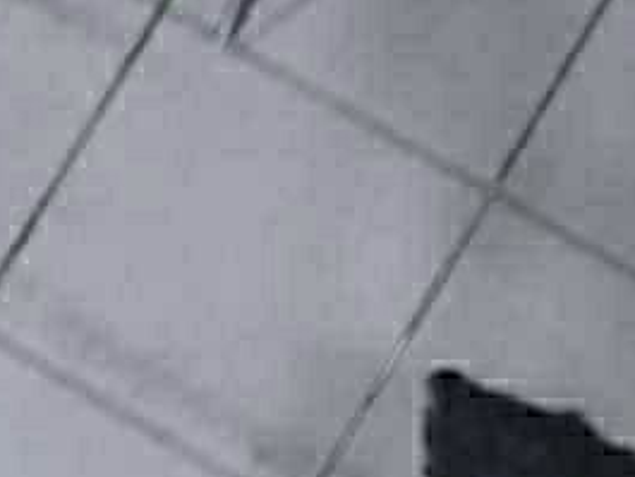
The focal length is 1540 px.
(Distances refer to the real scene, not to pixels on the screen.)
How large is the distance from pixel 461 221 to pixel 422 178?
41 mm

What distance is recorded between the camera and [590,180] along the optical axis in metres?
1.09

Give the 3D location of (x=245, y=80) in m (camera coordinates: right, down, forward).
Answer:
(-0.050, -0.110, 1.092)

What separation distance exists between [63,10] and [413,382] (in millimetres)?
357

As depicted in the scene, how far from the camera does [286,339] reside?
107.8 cm

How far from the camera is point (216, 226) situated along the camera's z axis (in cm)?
108.5

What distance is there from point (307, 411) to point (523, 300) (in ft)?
0.54

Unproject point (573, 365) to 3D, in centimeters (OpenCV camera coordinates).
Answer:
(17.5, 8.7, 107.3)

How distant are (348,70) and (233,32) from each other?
8.4 centimetres

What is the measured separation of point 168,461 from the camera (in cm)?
111.3

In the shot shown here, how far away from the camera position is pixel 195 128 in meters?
1.09

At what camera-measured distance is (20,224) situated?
109.2 cm

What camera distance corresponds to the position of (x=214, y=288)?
1081 millimetres

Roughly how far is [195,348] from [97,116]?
0.582 feet

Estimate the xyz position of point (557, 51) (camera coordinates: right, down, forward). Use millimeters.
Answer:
(165, -129, 1097)

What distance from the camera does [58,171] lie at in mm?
1089

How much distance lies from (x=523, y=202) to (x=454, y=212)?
1.89 inches

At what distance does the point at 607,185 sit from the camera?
1088mm
